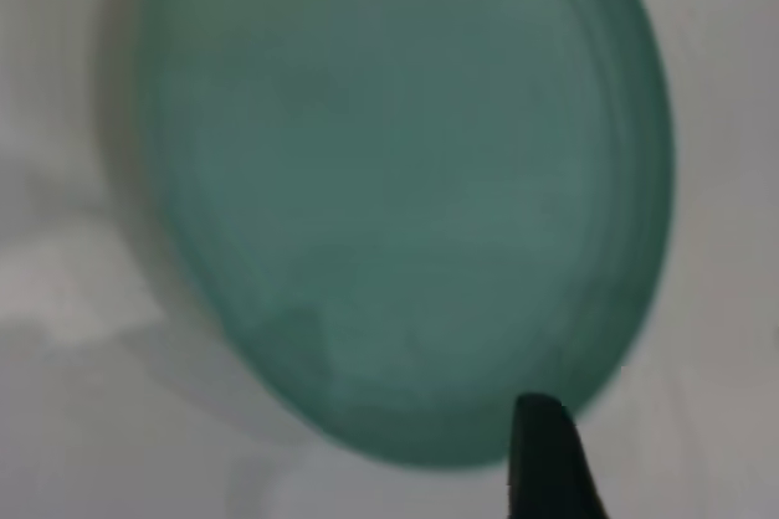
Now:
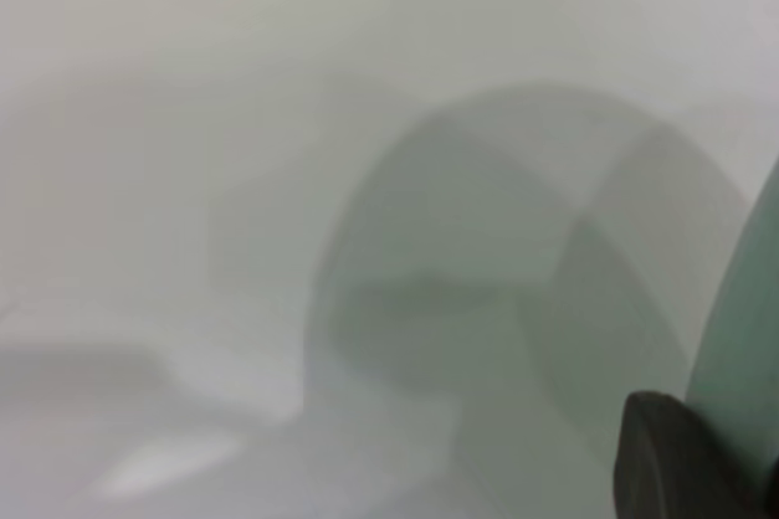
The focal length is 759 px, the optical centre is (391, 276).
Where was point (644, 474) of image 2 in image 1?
on the gripper
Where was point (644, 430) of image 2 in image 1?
on the gripper
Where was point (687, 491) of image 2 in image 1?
on the gripper
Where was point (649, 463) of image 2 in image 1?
on the gripper
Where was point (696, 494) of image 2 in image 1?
on the gripper
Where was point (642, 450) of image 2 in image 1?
on the gripper
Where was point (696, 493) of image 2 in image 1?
on the gripper
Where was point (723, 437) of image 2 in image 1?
on the gripper
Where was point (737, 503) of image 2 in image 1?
on the gripper
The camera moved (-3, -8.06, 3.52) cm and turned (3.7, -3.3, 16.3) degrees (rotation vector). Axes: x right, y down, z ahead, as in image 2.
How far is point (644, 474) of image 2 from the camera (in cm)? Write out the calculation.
In image 1: it moves with the camera, so can't triangulate
Depth ≈ 10.4 cm
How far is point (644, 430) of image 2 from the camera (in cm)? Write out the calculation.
In image 1: it moves with the camera, so can't triangulate
Depth ≈ 11.3 cm
